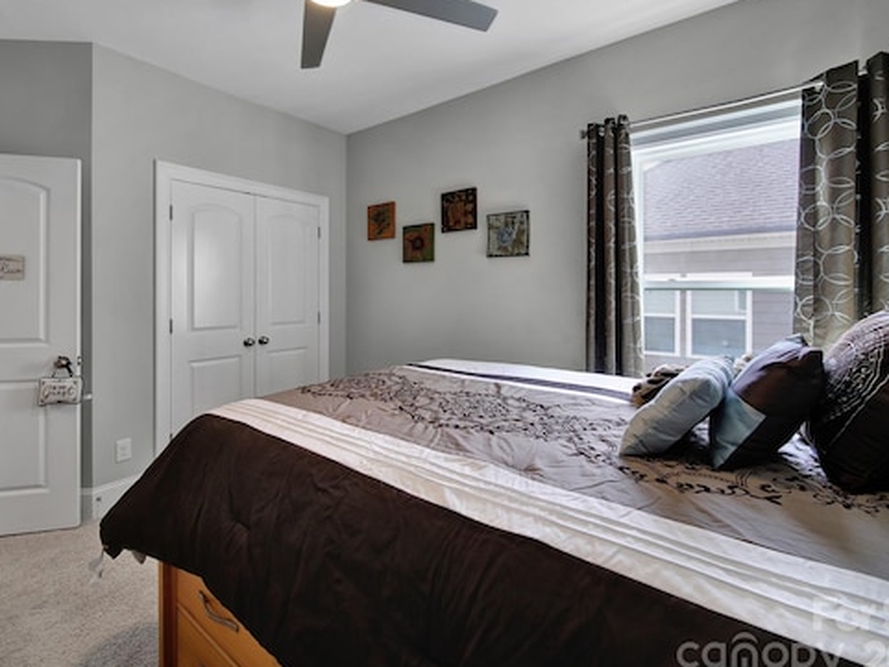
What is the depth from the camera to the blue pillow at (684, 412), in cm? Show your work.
Edge pixels: (621, 455), (733, 361)
Real size across the line of sight ~ 33.6 cm
Size in the image = sqrt((733 - 621)**2 + (455 - 361)**2) = 146 px
Focal length ~ 490 px
Distance = focal length * real size / size in the image = 490 * 33.6 / 146 = 112.8 cm
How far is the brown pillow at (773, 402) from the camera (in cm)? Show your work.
Edge pixels: (814, 346), (713, 468)
Real size across the line of sight ~ 33.5 cm
Size in the image = sqrt((814 - 713)**2 + (468 - 346)**2) = 158 px
Distance = focal length * real size / size in the image = 490 * 33.5 / 158 = 103.9 cm
